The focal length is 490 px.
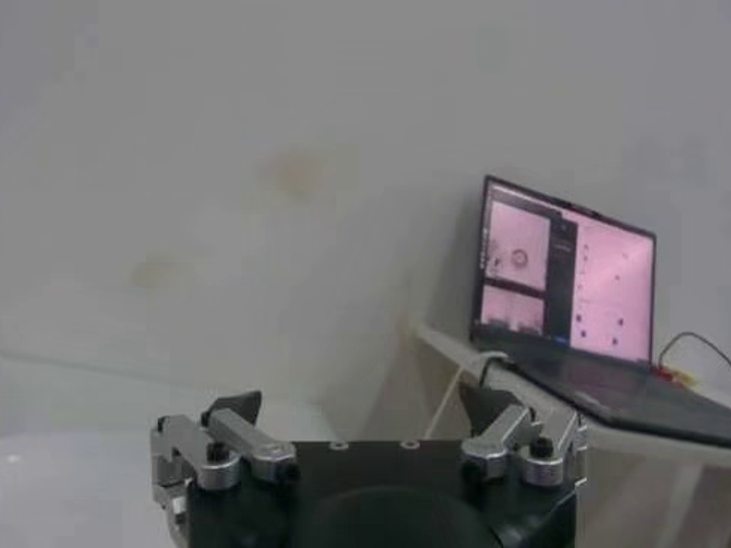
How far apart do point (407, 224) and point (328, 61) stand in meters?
0.261

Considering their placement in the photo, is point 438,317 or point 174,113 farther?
point 438,317

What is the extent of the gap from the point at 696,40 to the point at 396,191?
643mm

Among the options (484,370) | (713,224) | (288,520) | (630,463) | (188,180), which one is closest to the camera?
(288,520)

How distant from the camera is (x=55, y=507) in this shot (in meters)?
0.357

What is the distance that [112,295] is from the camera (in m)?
0.629

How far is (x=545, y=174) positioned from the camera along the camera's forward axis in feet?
2.768

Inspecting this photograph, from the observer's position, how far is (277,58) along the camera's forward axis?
2.192ft

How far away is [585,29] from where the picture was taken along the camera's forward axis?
833mm

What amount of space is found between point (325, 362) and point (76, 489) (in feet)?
1.342

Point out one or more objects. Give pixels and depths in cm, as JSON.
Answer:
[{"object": "laptop", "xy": [569, 282], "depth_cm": 79.5}]

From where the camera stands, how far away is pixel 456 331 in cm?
82.4

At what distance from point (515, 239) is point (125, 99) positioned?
58.3 cm

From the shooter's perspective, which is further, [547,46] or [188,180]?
[547,46]

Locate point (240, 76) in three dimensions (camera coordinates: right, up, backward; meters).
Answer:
(-0.169, 0.265, -0.654)

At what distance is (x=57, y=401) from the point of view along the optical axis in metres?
0.518

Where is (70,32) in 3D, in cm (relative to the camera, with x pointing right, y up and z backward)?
(-36.3, 29.8, -58.5)

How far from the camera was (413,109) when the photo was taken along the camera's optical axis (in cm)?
74.7
